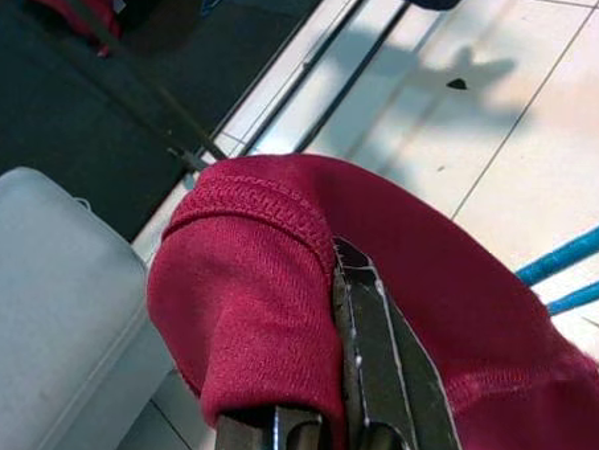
Distance of the red garment at [251, 295] from camera < 3 cm?
(A) Yes (B) No
(B) No
Distance of pixel [206, 403] from camera < 10 cm?
(A) No (B) Yes
(B) Yes
Distance of pixel [349, 180] from camera < 6 cm?
(A) No (B) Yes
(A) No
Distance of pixel [504, 172] from camera < 200 cm?
(A) No (B) Yes
(B) Yes
